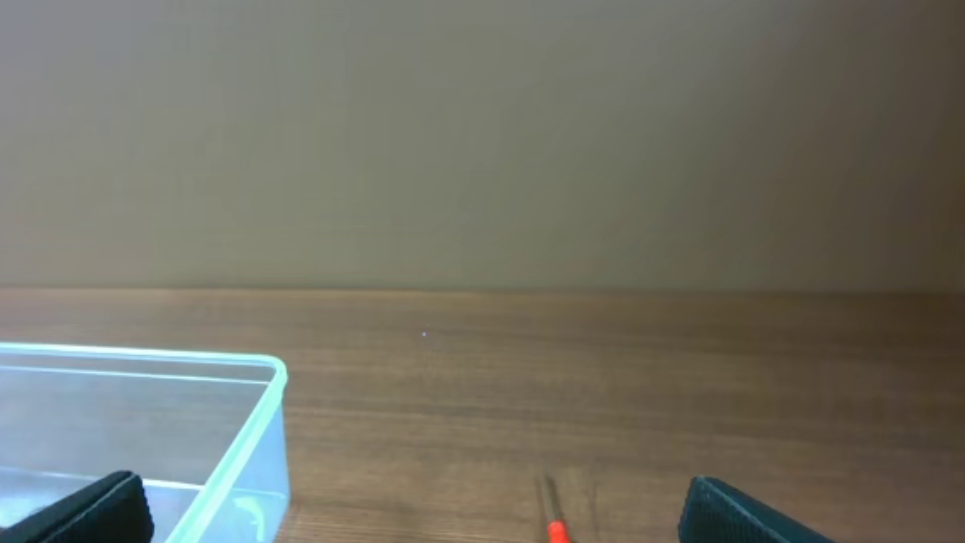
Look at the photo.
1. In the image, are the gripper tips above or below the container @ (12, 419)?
below
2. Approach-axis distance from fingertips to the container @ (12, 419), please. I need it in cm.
22.2
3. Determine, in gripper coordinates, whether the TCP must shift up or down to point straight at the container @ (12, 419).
down
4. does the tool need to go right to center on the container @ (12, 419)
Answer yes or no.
no
